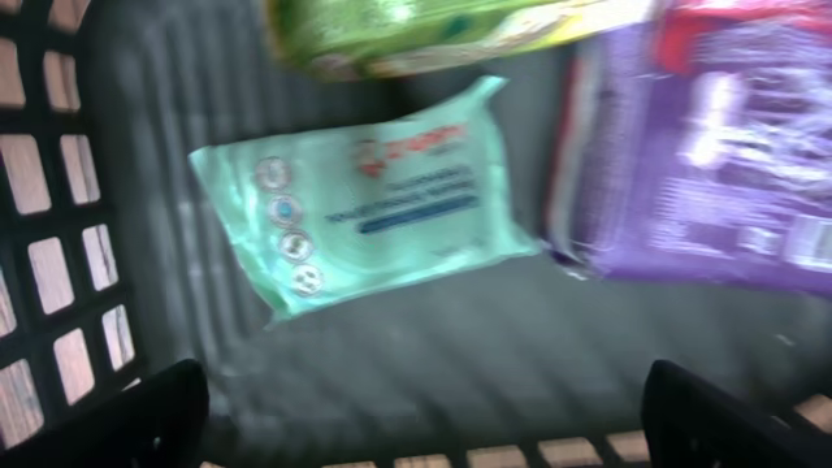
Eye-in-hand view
[request] Moving 5 cm along the pointing direction, do the gripper's fingertips overshoot the crinkled pale green wipes packet?
[reply] No
[request] Look at the small white barcode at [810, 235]: is the crinkled pale green wipes packet to its left or its right in the photo?
[reply] left
[request] Looking at this image, if the gripper moves 16 cm forward, will the fingertips travel beyond the small white barcode?
[reply] Yes
